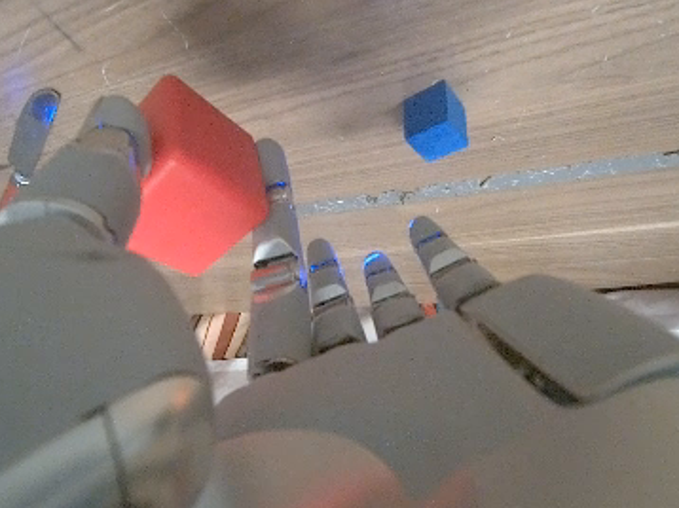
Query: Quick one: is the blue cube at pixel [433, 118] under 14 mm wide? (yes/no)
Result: No
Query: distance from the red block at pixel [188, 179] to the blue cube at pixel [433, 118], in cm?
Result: Approx. 13.6 cm
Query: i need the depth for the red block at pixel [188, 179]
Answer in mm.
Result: Approx. 126 mm
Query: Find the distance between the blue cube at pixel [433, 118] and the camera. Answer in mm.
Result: Approx. 215 mm
